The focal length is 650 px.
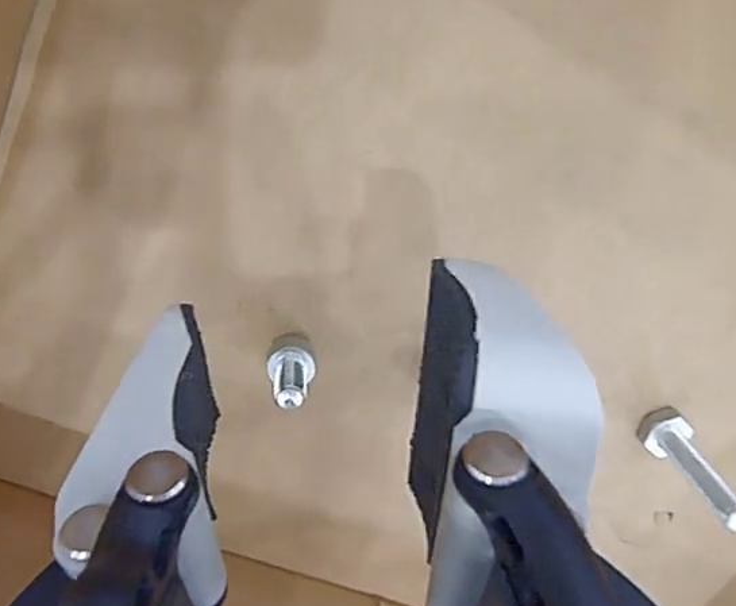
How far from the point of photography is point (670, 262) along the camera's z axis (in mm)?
171

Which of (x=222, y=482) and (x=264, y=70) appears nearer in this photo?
(x=264, y=70)

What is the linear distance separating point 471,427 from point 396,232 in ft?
0.248

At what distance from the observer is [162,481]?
0.278 ft

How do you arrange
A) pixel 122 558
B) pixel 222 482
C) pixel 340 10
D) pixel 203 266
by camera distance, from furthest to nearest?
pixel 222 482
pixel 203 266
pixel 340 10
pixel 122 558

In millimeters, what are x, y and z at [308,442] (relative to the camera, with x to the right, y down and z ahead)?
(-19, 39, 182)

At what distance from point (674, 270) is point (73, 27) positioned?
15.5 cm

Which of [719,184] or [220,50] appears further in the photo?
[719,184]

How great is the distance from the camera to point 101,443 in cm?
9.4

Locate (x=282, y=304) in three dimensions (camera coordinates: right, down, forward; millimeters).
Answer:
(-24, 1, 165)

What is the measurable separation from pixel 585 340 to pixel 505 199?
0.048 m

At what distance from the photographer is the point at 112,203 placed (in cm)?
15.0

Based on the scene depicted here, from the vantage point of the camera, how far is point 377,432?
183 mm

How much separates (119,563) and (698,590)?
22.2 cm

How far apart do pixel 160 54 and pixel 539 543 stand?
122 millimetres

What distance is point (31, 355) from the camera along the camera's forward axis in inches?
6.43

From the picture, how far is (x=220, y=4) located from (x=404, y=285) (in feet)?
0.250

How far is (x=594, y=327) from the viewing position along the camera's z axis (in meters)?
0.176

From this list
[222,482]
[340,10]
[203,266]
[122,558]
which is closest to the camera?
[122,558]

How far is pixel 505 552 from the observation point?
0.255ft

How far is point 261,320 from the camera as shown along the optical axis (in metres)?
0.166

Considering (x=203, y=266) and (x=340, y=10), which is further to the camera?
(x=203, y=266)

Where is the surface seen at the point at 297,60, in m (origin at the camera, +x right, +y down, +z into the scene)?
(-0.017, -0.053, 0.142)
